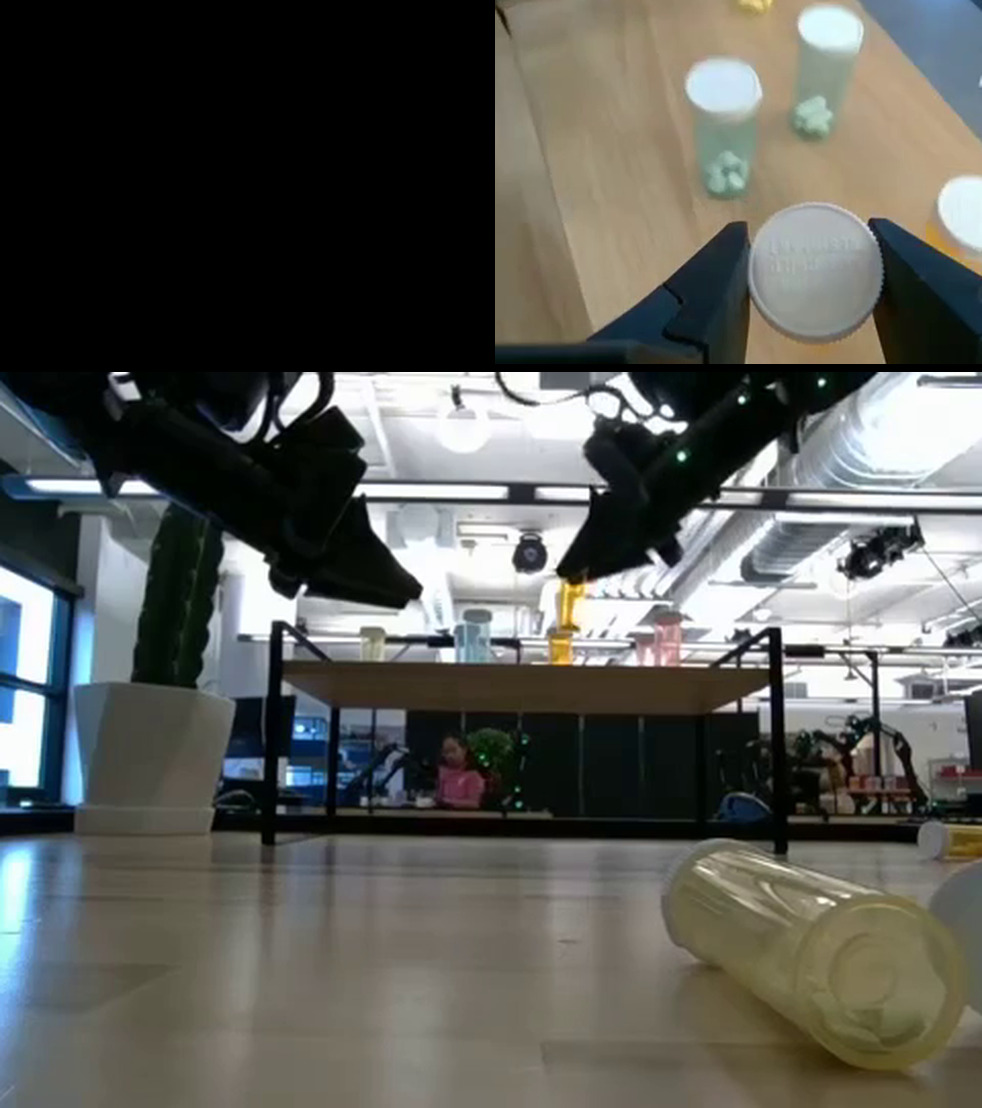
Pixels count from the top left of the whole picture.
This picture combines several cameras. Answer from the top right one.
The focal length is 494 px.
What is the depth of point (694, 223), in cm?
21.2
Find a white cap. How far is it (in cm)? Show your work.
Pixel: (815, 269)
Endpoints: (815, 202), (815, 342)
Size in pixels = 342 − 202 = 140 px
True size ≈ 2.6 cm
Depth = focal length × true size ÷ size in pixels = 494 × 2.6 ÷ 140 = 9.2 cm
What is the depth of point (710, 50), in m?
0.27
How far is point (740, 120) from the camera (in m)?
0.18
